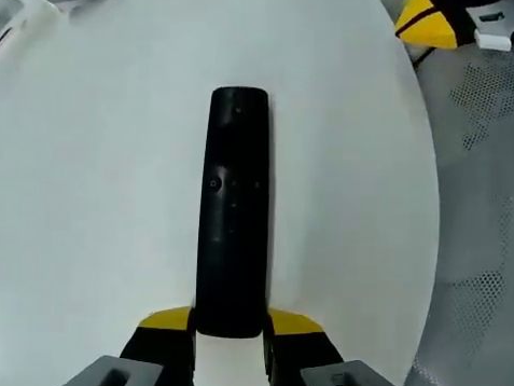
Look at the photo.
The width of the long black remote is 3.5 cm.
In this image, the depth of the long black remote is roughly 11.6 cm.
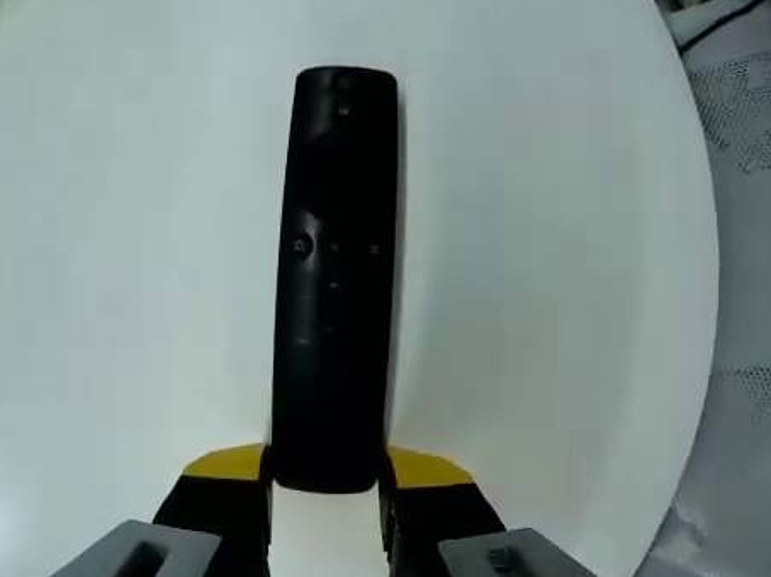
In this image, the depth of the long black remote is roughly 10.9 cm.
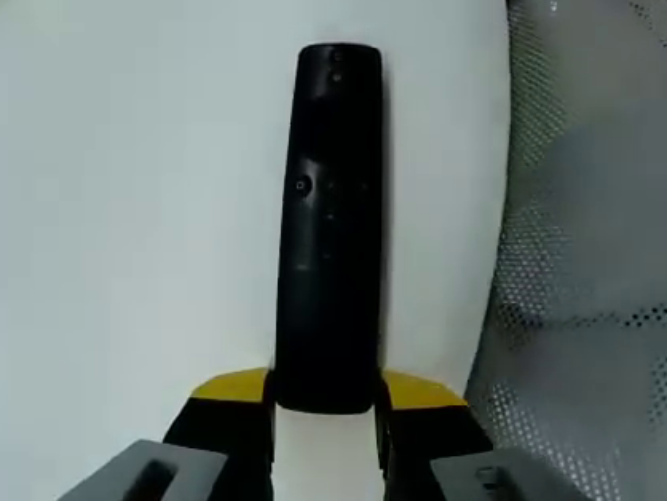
In this image, the depth of the long black remote is roughly 10.6 cm.
